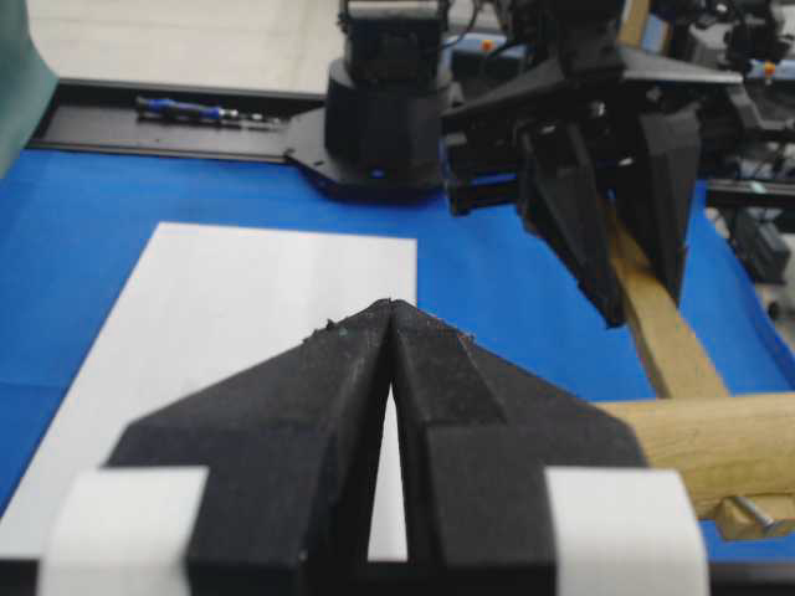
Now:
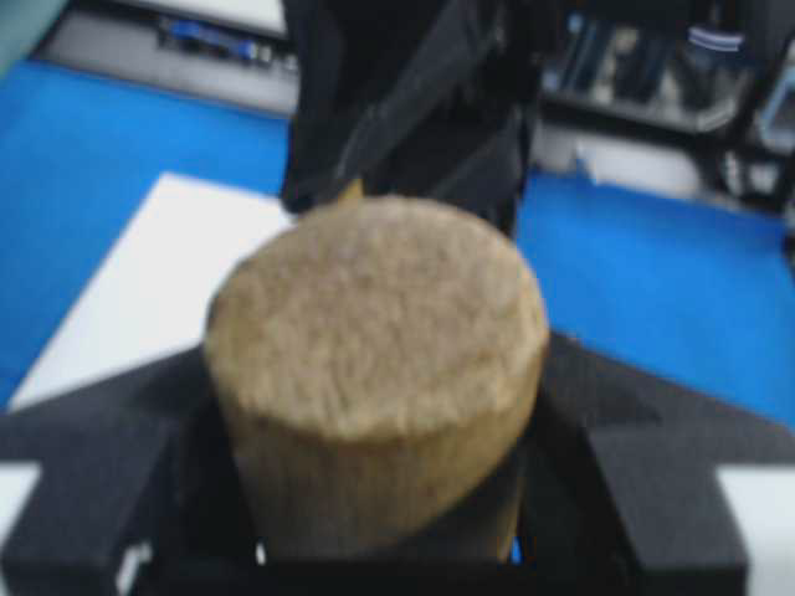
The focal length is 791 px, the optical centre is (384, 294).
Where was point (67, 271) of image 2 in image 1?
[90, 307]
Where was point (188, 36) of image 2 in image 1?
[162, 109]
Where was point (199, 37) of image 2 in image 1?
[172, 108]
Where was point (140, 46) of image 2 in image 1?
[123, 123]
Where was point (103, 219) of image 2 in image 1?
[113, 263]
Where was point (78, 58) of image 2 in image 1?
[71, 141]
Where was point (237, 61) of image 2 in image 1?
[209, 123]
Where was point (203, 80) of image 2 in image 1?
[181, 142]
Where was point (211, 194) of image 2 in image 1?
[202, 231]
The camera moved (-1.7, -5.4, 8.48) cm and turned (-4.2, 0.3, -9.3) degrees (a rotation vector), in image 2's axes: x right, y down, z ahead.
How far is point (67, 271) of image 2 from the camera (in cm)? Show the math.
Match in image 1: (90, 307)
Lens distortion: small
With the camera's turn undone = (90, 307) rotated by (4.2, -0.3, 9.3) degrees = (91, 201)
Shift in y = 201 - 271 = -70 px
Pixels from centre = 201 - 294 = -93 px
Depth = (focal length · move down - pixels from centre · move ahead) / shift = (791 · (-5.4) - (-93) · 8.48) / (-70) = (-4271.4 - (-788.64)) / (-70) = -3482.76 / (-70) = 49.8 cm
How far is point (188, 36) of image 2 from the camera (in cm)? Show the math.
Match in image 1: (162, 109)
Lens distortion: small
With the camera's turn undone = (162, 109) rotated by (4.2, -0.3, 9.3) degrees = (191, 12)
Shift in y = 12 - 36 = -24 px
Pixels from centre = 12 - 294 = -282 px
Depth = (focal length · move down - pixels from centre · move ahead) / shift = (791 · (-5.4) - (-282) · 8.48) / (-24) = (-4271.4 - (-2391.36)) / (-24) = -1880.04 / (-24) = 78.3 cm
